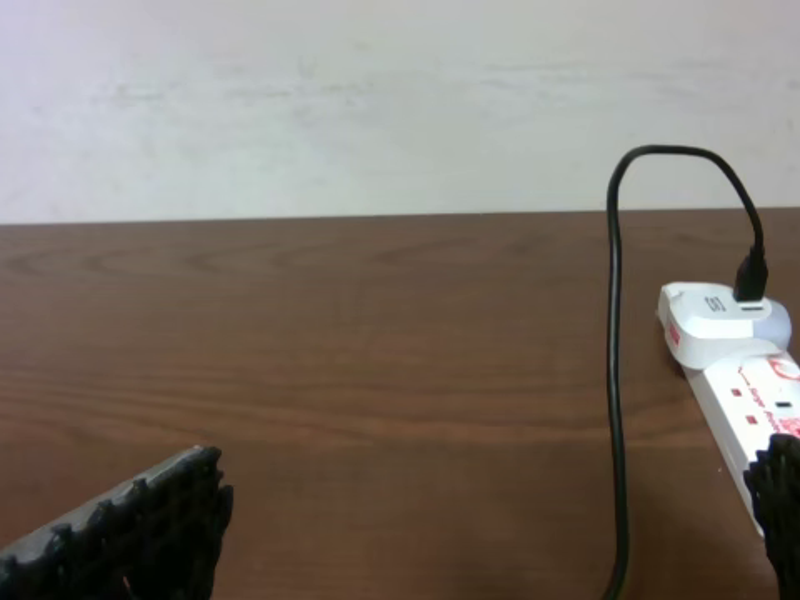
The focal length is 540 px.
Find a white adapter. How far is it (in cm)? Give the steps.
Location: (725, 334)
Edge pixels: (703, 414), (799, 368)
Apparent size = √((799 - 703)² + (414 - 368)²) = 106 px
Real size ≈ 6.6 cm
Depth = focal length × real size / apparent size = 540 × 6.6 / 106 = 33.6 cm
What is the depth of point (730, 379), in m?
0.320
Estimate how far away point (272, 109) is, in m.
0.577
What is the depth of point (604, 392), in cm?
35.3
